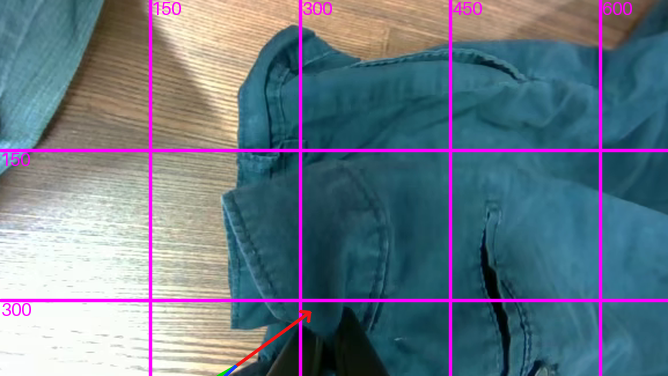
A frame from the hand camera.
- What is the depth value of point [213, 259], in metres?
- 0.228 m.
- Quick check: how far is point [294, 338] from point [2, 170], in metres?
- 0.207 m.
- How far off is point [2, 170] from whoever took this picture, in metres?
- 0.193 m.
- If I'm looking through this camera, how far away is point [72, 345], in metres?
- 0.210 m.
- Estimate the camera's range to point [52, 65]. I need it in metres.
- 0.188 m.
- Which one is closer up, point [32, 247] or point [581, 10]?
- Point [32, 247].
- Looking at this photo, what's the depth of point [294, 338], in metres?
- 0.075 m.
